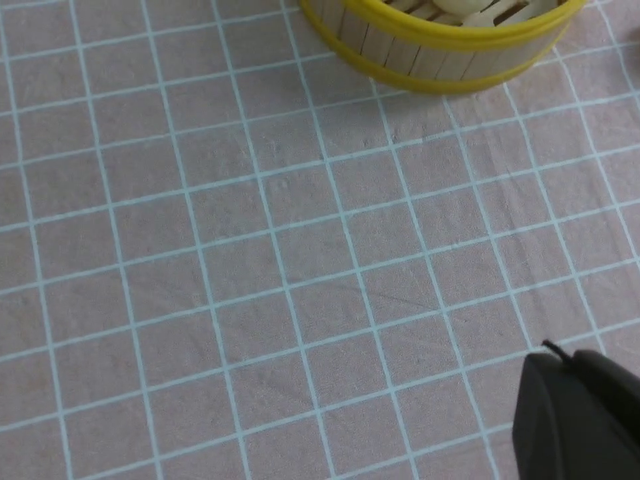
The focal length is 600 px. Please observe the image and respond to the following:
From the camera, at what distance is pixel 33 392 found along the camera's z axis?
351 mm

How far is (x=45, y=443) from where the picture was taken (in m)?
0.343

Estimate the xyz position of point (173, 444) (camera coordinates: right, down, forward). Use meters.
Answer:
(-0.085, 0.119, 0.352)

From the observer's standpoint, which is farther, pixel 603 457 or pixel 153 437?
pixel 153 437

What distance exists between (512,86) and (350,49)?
0.129m

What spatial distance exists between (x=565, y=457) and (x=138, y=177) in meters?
0.357

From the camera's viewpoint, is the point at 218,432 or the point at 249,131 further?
the point at 249,131

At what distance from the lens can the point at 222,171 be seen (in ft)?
1.337

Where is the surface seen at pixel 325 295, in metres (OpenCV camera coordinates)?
(0.003, 0.036, 0.390)

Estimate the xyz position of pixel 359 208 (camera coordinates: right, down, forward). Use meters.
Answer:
(0.027, -0.022, 0.411)

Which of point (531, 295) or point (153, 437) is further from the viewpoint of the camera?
point (531, 295)

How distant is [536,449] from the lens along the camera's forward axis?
102 mm

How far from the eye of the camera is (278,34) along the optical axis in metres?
0.445

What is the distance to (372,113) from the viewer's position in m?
0.434

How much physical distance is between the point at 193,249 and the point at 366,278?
11.4 cm

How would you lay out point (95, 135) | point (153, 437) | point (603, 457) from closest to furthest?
point (603, 457) < point (153, 437) < point (95, 135)

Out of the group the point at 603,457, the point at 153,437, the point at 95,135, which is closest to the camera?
the point at 603,457

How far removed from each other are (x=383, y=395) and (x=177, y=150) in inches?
8.28

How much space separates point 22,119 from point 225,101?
0.435 feet

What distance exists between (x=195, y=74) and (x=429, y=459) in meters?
0.301

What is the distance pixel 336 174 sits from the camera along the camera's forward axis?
16.42 inches

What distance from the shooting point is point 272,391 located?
0.368 m

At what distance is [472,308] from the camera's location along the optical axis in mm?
400
